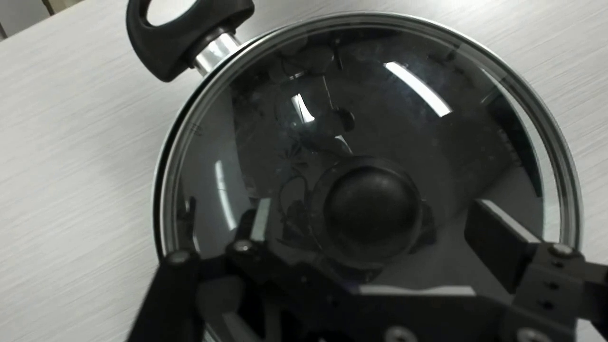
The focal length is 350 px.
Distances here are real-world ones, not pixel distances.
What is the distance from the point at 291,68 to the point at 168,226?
12.6 cm

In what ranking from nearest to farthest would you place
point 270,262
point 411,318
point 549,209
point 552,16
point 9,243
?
point 411,318 < point 270,262 < point 549,209 < point 9,243 < point 552,16

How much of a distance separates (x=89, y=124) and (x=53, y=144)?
0.035 metres

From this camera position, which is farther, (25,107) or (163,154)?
(25,107)

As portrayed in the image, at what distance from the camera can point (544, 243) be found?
0.394 ft

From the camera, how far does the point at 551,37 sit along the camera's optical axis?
0.330m

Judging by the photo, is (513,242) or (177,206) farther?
(177,206)

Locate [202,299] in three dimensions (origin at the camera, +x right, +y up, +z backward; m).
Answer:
(-0.031, -0.038, -0.104)

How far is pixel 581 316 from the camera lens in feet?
0.382

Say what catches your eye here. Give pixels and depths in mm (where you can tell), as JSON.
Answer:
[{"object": "glass lid", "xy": [456, 156]}, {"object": "dark knob", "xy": [373, 213], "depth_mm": 160}]

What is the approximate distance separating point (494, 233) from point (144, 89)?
0.972 ft

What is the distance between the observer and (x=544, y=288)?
91 millimetres

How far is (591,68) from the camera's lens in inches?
12.96

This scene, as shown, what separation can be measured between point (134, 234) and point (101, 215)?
33 millimetres

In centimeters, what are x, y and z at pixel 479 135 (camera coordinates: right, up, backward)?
(11.0, 2.4, -22.0)

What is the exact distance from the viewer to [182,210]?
0.219m

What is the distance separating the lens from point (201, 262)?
0.355 ft

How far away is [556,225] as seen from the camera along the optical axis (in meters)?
0.207
